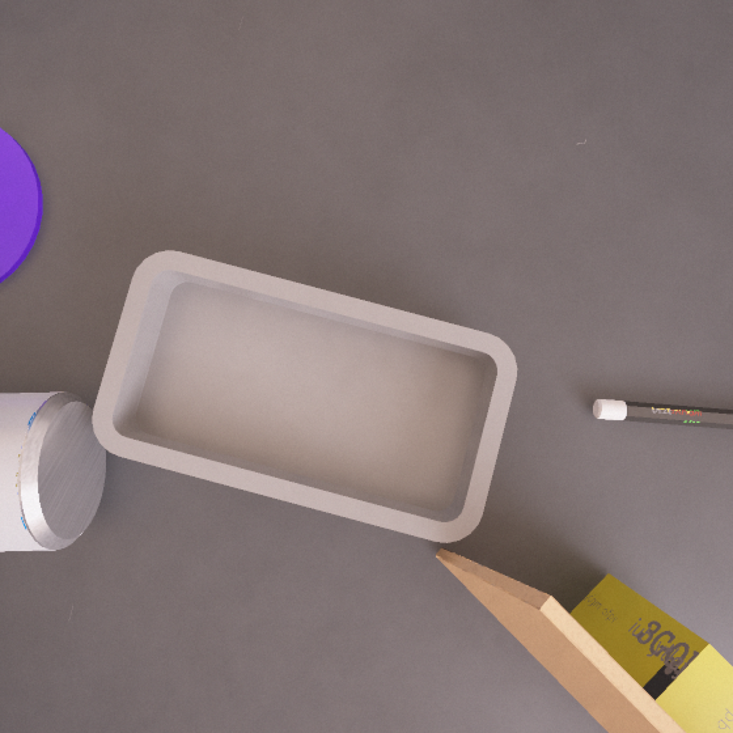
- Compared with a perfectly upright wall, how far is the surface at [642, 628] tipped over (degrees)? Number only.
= 0
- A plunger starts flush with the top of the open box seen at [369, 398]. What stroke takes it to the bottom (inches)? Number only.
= 1.0
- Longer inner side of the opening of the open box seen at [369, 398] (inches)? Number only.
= 6.1
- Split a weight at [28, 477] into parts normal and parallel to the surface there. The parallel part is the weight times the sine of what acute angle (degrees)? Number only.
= 45
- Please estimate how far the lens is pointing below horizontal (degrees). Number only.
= 86
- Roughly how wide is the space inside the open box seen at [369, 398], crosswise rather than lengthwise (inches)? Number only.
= 3.0
